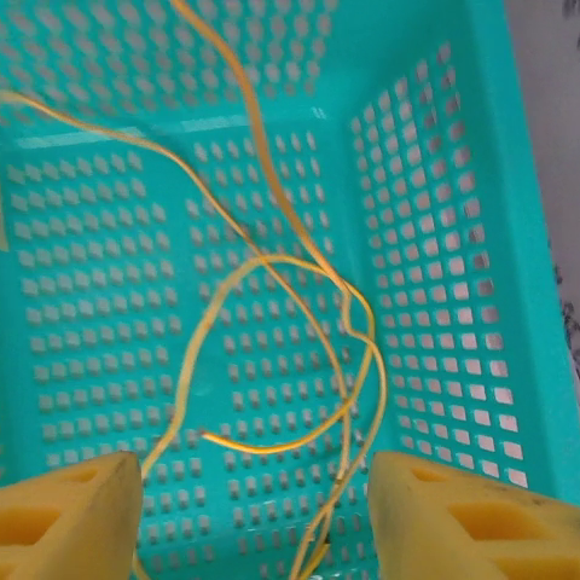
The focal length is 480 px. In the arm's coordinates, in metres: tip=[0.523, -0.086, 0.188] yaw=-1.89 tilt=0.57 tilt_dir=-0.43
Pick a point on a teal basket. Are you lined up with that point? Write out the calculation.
Teal basket: at (25, 361)
Where the gripper would land: (232, 396)
Error right in the image ≈ -0.106 m
Error up in the image ≈ 0.020 m
Image right, in the arm's axes = (cos(yaw), sin(yaw)) = (cos(-1.89), sin(-1.89)) = (-0.314, -0.949)
Image up, in the arm's axes = (-sin(yaw), cos(yaw)) = (0.949, -0.314)
Move = error right × image right + error up × image up = -0.106 × (-0.314, -0.949) + 0.020 × (0.949, -0.314) = (0.052, 0.094) m
Target = tip + move = (0.523, -0.086) + (0.052, 0.094) = (0.575, 0.008) m
Distance to move = √(0.052² + 0.094²) = 0.107 m
Lined up (within 0.02 m)? 0.107 ≥ 0.02, so no
